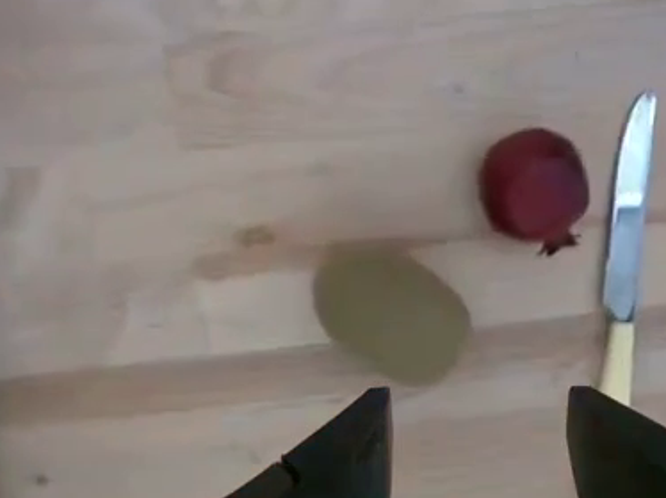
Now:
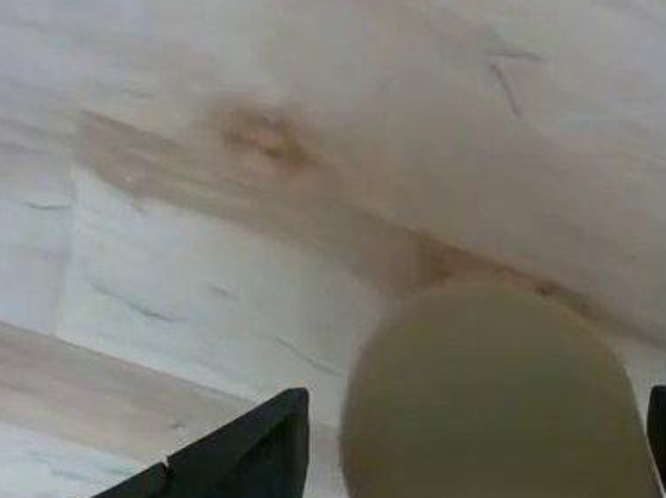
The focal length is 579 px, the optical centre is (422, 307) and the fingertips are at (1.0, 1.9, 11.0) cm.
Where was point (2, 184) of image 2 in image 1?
[172, 299]
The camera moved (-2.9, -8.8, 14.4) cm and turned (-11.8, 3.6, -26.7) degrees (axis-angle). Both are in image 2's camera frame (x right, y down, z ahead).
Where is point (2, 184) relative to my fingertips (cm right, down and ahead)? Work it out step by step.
Same point in image 1: (172, 299)
Lens distortion: small
Corrected for the turn = (172, 299) rotated by (11.8, -3.6, 26.7) degrees = (178, 49)
Parallax in x = 178 - 2 = 176 px
Pixels from centre = 178 - 422 = -244 px
Depth = (focal length × move right - pixels from centre × move ahead) / parallax = (579 × (-2.9) - (-244) × 14.4) / 176 = (-1679.1 - (-3513.6)) / 176 = 1834.5 / 176 = 10.4 cm
Right of the camera ≈ -7.7 cm
Down from the camera ≈ -2.2 cm
From the fingertips = (right, down, depth) - fingertips = (-7.7, -2.2, 10.4) - (1.0, 1.9, 11.0) = (-8.7, -4.1, -0.6) cm
Would closing now pinch that exact spot? no
